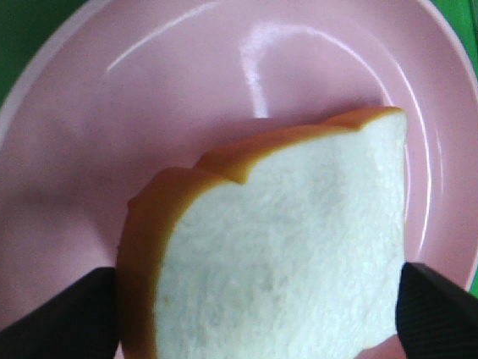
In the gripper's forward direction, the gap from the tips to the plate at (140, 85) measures 4.3 centimeters.
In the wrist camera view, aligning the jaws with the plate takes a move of 3.9 centimeters left and 5.4 centimeters up.
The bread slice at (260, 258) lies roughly 1.0 centimeters from the fingertips.
